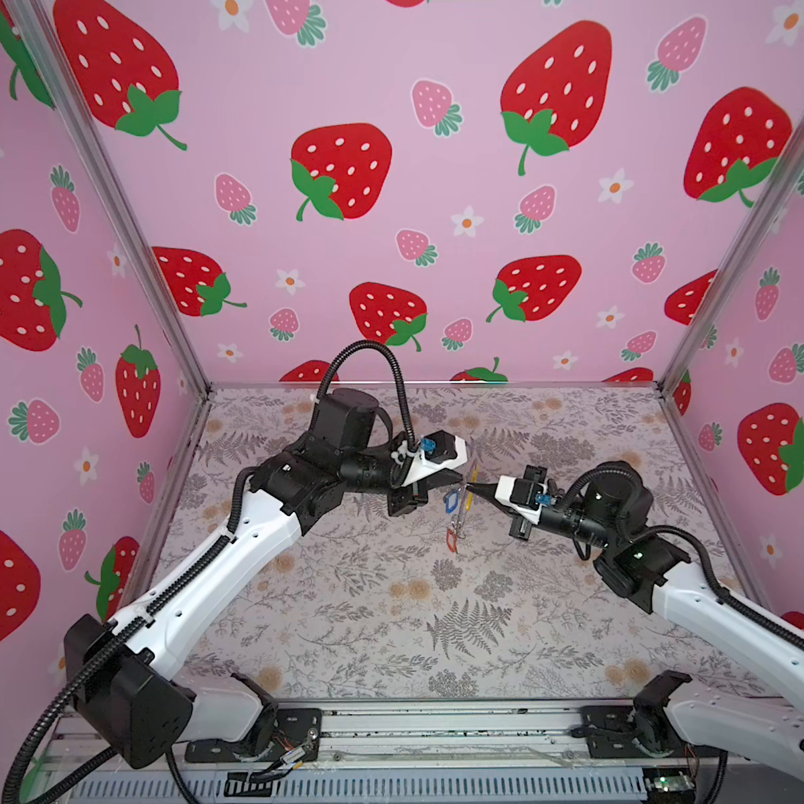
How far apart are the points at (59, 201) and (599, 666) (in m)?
1.162
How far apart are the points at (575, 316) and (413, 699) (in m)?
0.864
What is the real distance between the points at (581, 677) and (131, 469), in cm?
92.1
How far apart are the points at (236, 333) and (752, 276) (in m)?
1.108
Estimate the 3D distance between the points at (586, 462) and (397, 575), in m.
0.495
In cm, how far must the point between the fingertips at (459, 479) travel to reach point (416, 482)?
9.7
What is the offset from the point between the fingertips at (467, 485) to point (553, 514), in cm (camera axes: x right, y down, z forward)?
10.4, 3.1, -6.1
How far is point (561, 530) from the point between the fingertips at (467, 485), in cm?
14.1
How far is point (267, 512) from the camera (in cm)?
49.7
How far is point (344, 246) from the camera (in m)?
0.985
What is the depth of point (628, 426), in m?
1.161
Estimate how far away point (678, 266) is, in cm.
103.8
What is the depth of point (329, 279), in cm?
105.8
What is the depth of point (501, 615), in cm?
88.0
